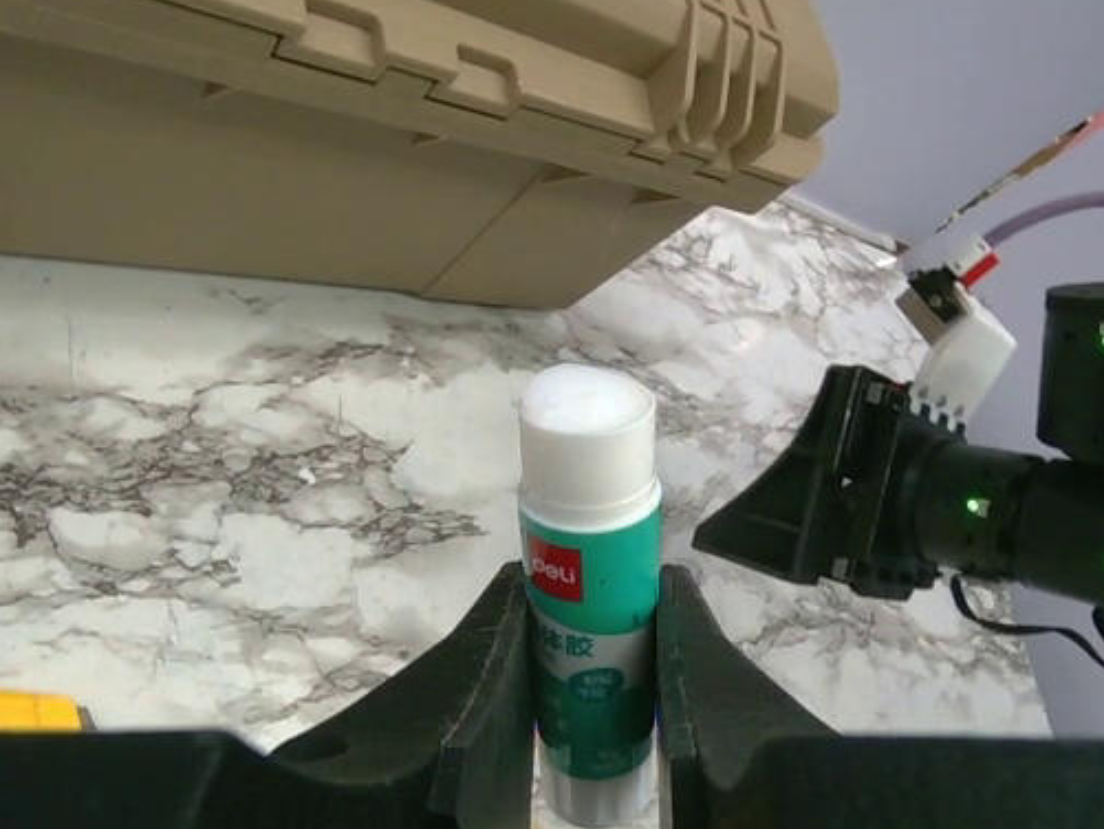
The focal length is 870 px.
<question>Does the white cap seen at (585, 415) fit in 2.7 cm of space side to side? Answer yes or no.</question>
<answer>Yes</answer>
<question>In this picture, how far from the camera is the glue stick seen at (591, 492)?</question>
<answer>10.9 cm</answer>
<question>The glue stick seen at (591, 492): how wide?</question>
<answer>1.8 cm</answer>
